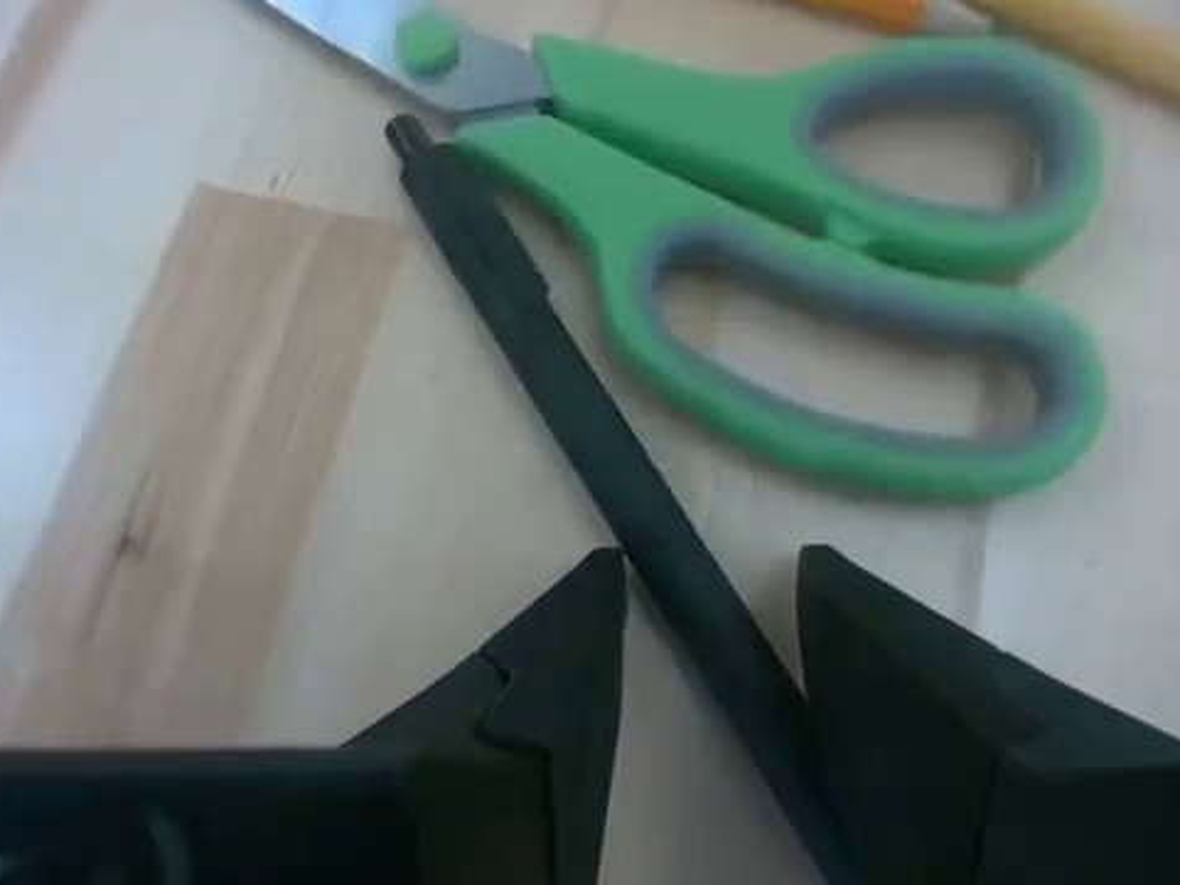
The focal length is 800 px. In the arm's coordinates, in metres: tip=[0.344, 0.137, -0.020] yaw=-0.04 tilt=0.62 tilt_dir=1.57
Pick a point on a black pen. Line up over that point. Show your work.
Black pen: at (586, 419)
Where the gripper would land: (710, 582)
Offset right in the picture ≈ -0.017 m
Offset up in the picture ≈ 0.020 m
Picture right, in the arm's axes = (cos(yaw), sin(yaw)) = (cos(-0.04), sin(-0.04)) = (0.999, -0.040)
Picture up, in the arm's axes = (-sin(yaw), cos(yaw)) = (0.040, 0.999)
Move = offset right · picture right + offset up · picture up = -0.017 · (0.999, -0.040) + 0.020 · (0.040, 0.999) = (-0.016, 0.021) m
New position = tip + move = (0.344, 0.137) + (-0.016, 0.021) = (0.328, 0.158) m
Distance to move = √((-0.016)² + 0.021²) = 0.026 m
Lined up before the move (within 0.02 m)? 0.026 ≥ 0.02, so no
